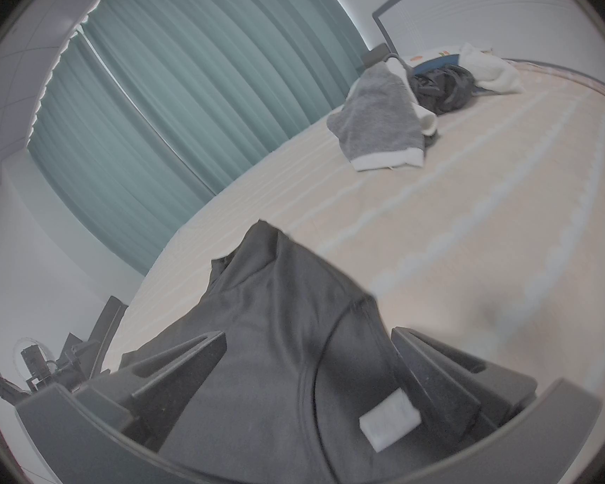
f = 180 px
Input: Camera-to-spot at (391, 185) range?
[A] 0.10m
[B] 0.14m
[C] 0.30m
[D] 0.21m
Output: [D]
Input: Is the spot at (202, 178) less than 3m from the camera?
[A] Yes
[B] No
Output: [A]
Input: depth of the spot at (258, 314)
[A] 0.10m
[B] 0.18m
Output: [B]
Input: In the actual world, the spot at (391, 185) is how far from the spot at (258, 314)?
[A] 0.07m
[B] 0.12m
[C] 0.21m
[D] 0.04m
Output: [C]
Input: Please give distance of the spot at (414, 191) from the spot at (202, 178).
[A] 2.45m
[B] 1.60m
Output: [B]
